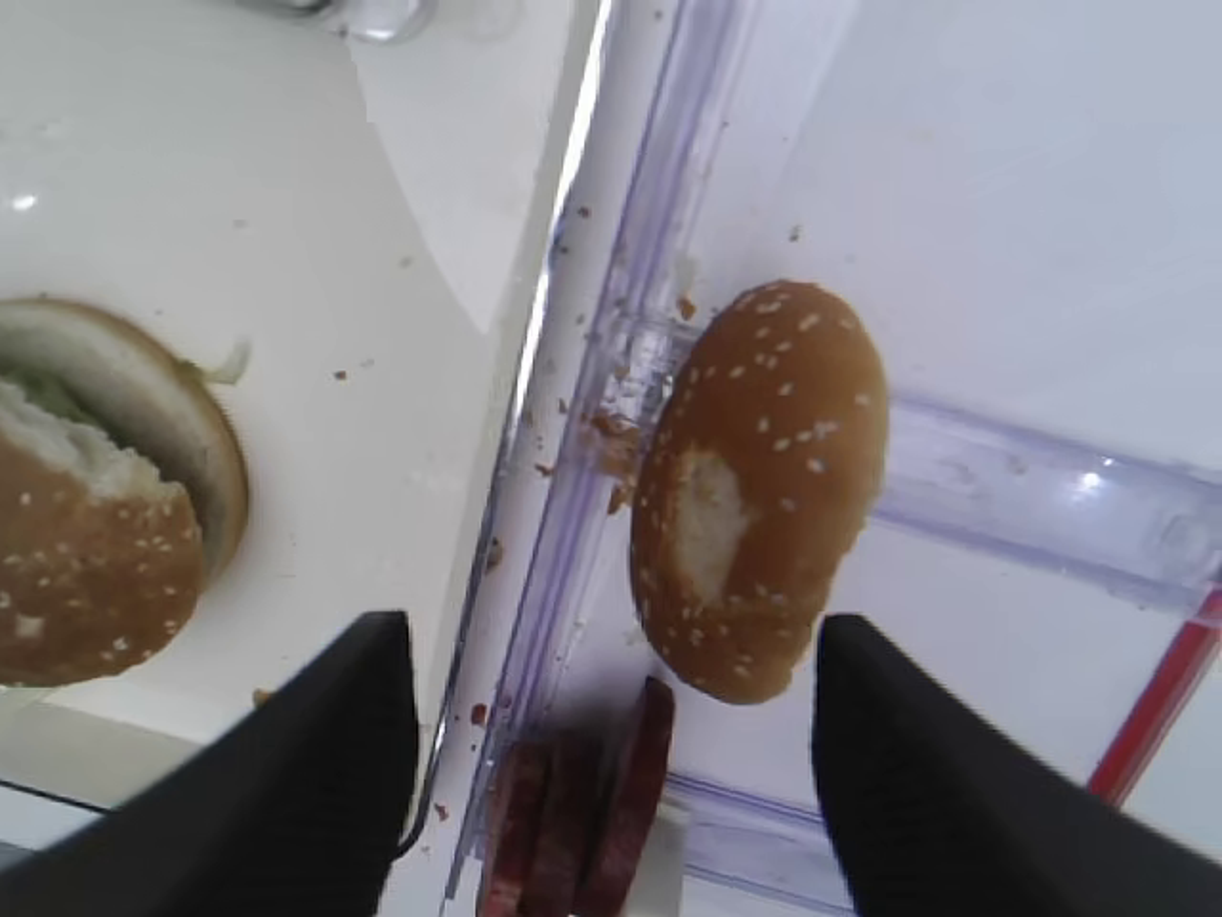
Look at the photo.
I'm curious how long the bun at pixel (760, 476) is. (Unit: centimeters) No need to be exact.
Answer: My estimate is 8 centimeters.
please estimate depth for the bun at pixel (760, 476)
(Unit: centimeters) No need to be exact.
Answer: The camera is 16 centimeters from the bun at pixel (760, 476).
